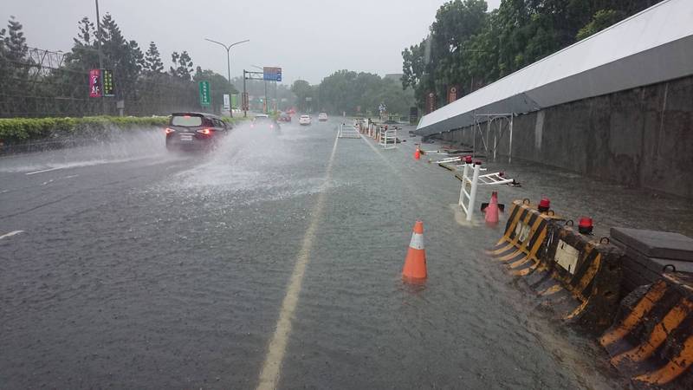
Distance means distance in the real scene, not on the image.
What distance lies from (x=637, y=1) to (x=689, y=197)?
22894 mm

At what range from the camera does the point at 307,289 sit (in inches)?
190

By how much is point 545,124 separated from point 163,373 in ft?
55.2

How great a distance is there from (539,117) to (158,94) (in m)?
60.3

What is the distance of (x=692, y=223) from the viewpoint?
818cm

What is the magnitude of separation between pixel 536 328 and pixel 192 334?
2838mm

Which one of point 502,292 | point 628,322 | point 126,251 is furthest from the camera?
point 126,251

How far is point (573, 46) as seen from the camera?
14.5 metres

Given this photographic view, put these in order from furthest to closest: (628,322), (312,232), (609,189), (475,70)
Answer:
(475,70), (609,189), (312,232), (628,322)

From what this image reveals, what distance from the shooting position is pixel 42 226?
23.5ft

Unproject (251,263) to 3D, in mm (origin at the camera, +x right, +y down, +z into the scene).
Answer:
(-1129, 809, 5660)

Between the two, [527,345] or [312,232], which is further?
[312,232]

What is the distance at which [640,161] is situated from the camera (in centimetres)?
1198

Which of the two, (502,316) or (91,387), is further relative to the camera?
(502,316)

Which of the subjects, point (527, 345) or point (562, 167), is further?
point (562, 167)

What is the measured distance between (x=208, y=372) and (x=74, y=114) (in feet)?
119

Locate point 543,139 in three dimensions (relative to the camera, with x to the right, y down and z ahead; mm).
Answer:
(7252, -2056, 17500)

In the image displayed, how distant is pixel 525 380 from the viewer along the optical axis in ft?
10.5

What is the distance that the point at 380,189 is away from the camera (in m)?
11.4

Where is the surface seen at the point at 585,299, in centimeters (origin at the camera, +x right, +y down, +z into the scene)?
(215, 94, 429)

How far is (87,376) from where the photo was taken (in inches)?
125

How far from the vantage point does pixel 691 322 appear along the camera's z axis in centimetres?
309

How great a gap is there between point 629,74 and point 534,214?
333 inches
